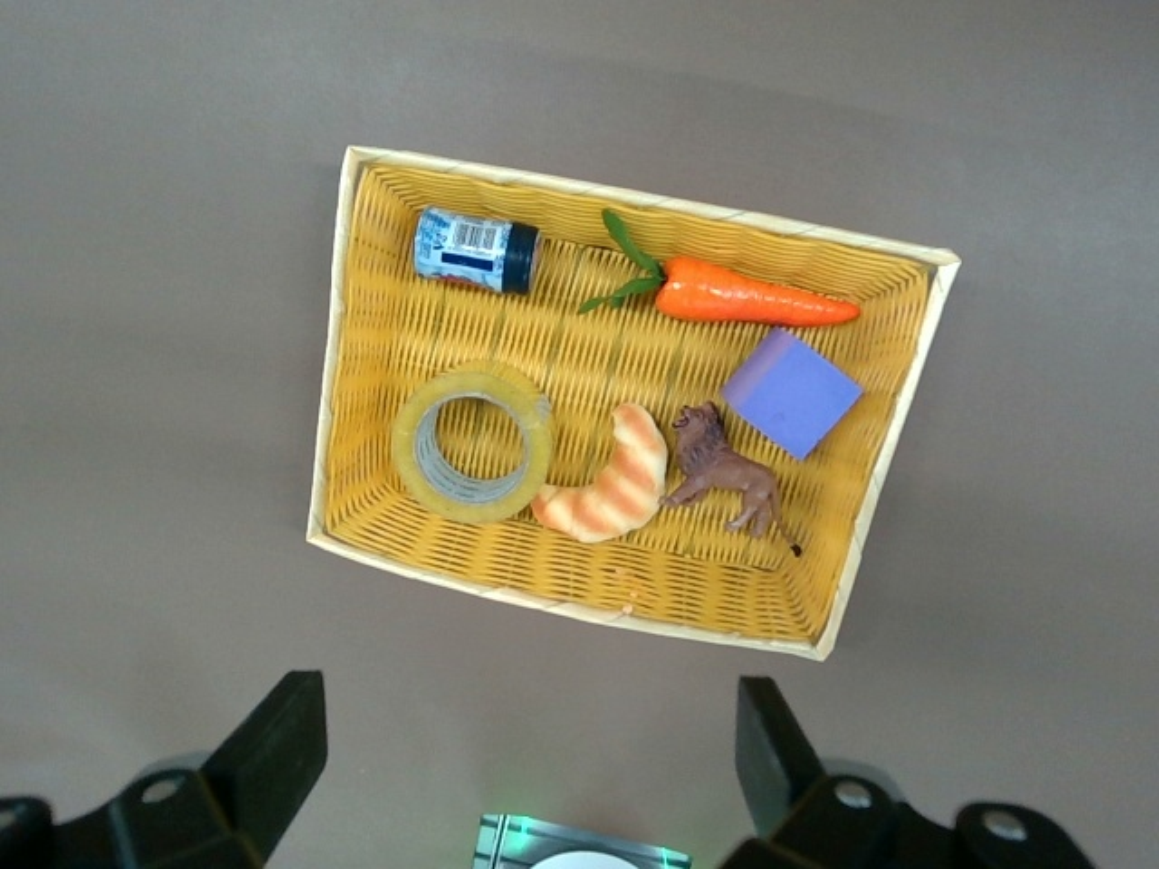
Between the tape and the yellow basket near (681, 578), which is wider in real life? The yellow basket.
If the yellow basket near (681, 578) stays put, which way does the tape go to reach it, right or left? Right.
